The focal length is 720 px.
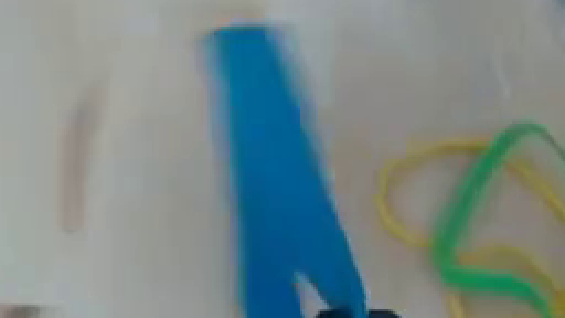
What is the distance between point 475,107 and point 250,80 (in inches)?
2.67

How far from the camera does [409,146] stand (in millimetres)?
209

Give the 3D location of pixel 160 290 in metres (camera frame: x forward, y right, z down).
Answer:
(0.182, -0.031, 0.034)

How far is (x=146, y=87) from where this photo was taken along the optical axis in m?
0.213

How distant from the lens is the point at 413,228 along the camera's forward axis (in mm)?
196

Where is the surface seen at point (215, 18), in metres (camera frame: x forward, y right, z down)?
(0.226, -0.020, -0.042)

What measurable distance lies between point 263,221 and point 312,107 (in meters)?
0.040

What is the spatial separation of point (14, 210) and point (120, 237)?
0.095 ft

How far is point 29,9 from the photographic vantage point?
0.731 feet

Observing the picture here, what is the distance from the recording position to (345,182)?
20.1cm

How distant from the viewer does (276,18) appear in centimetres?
22.8

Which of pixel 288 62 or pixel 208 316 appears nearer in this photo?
pixel 208 316

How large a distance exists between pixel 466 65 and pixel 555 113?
0.031 m

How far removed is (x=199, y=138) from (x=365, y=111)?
0.161ft

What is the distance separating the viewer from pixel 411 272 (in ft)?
0.621

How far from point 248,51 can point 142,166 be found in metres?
0.049

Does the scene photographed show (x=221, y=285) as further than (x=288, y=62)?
No

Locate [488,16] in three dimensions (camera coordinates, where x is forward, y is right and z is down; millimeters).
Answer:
(235, 66, -45)

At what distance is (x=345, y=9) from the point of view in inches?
9.13

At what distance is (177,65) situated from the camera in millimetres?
217
